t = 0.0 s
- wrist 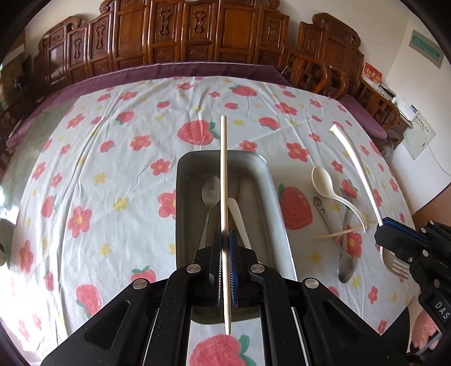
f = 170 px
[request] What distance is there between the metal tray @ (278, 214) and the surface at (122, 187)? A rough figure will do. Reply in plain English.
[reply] In the real scene, the metal tray @ (278, 214) and the surface at (122, 187) are separated by 237 millimeters, point to point.
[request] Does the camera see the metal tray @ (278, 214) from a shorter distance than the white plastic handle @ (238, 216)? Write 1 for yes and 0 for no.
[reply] 1
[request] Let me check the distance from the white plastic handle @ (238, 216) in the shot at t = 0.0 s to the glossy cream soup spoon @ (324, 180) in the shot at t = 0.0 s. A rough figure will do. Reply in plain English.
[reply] Measured in 3D, the distance from the white plastic handle @ (238, 216) in the shot at t = 0.0 s to the glossy cream soup spoon @ (324, 180) in the shot at t = 0.0 s is 189 millimeters.
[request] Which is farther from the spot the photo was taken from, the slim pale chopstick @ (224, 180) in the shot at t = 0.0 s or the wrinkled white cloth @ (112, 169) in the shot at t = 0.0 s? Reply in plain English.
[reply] Checking the slim pale chopstick @ (224, 180) in the shot at t = 0.0 s against the wrinkled white cloth @ (112, 169) in the shot at t = 0.0 s, the farther from the camera turns out to be the wrinkled white cloth.
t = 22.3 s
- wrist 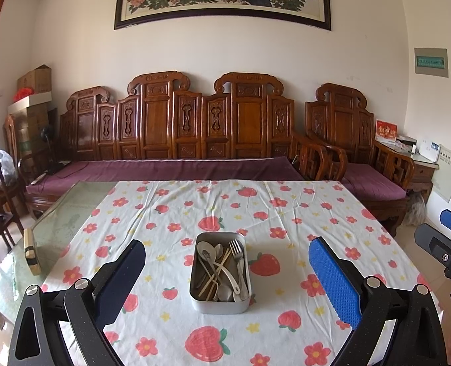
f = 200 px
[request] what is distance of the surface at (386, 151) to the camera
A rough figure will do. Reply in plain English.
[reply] The range from the camera to the surface at (386, 151) is 1261 millimeters.
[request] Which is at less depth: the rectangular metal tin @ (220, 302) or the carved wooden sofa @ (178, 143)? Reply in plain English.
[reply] When the rectangular metal tin @ (220, 302) and the carved wooden sofa @ (178, 143) are compared by distance to the camera, the closer is the rectangular metal tin.
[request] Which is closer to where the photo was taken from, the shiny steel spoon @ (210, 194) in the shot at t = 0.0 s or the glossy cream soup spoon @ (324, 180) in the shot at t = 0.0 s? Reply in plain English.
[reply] Of the shiny steel spoon @ (210, 194) in the shot at t = 0.0 s and the glossy cream soup spoon @ (324, 180) in the shot at t = 0.0 s, the camera is closer to the shiny steel spoon.
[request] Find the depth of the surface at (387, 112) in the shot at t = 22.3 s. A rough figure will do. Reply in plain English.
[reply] The camera's distance to the surface at (387, 112) in the shot at t = 22.3 s comes out to 1408 millimeters.
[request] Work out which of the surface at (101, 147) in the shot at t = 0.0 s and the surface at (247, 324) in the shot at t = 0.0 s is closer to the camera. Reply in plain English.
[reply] Looking at the surface at (101, 147) in the shot at t = 0.0 s and the surface at (247, 324) in the shot at t = 0.0 s, the camera sits closer to the surface at (247, 324) in the shot at t = 0.0 s.
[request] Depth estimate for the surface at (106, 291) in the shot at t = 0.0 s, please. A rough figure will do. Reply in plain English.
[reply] The scene depth at the surface at (106, 291) in the shot at t = 0.0 s is 163 millimeters.
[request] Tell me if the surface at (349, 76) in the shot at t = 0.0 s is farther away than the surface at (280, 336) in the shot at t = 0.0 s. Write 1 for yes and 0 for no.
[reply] 1
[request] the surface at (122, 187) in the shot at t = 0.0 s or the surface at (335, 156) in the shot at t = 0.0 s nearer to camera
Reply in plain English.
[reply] Weighing the surface at (122, 187) in the shot at t = 0.0 s against the surface at (335, 156) in the shot at t = 0.0 s for camera distance, the nearer is the surface at (122, 187) in the shot at t = 0.0 s.
